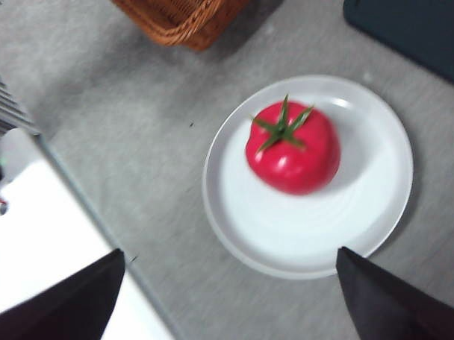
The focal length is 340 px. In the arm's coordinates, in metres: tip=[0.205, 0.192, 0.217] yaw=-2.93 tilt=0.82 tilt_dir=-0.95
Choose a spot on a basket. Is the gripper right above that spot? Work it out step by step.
Basket: at (192, 24)
Spot straight below the gripper: (317, 287)
Error right in the image ≈ -0.090 m
Error up in the image ≈ 0.249 m
Image right, in the arm's axes = (cos(yaw), sin(yaw)) = (cos(-2.93), sin(-2.93)) = (-0.978, -0.210)
Image up, in the arm's axes = (-sin(yaw), cos(yaw)) = (0.210, -0.978)
Move = error right · image right + error up · image up = -0.090 · (-0.978, -0.210) + 0.249 · (0.210, -0.978) = (0.140, -0.225) m
Target = tip + move = (0.205, 0.192) + (0.140, -0.225) = (0.345, -0.033) m
Length of the move = √(0.140² + (-0.225)²) = 0.265 m
Lined up (within 0.02 m)? 0.265 ≥ 0.02, so no
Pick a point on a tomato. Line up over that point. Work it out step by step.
Tomato: at (293, 150)
Spot straight below the gripper: (317, 287)
Error right in the image ≈ 0.001 m
Error up in the image ≈ 0.097 m
Image right, in the arm's axes = (cos(yaw), sin(yaw)) = (cos(-2.93), sin(-2.93)) = (-0.978, -0.210)
Image up, in the arm's axes = (-sin(yaw), cos(yaw)) = (0.210, -0.978)
Move = error right · image right + error up · image up = 0.001 · (-0.978, -0.210) + 0.097 · (0.210, -0.978) = (0.019, -0.095) m
Target = tip + move = (0.205, 0.192) + (0.019, -0.095) = (0.224, 0.097) m
Length of the move = √(0.019² + (-0.095)²) = 0.097 m
Lined up before the move (within 0.02 m)? 0.097 ≥ 0.02, so no
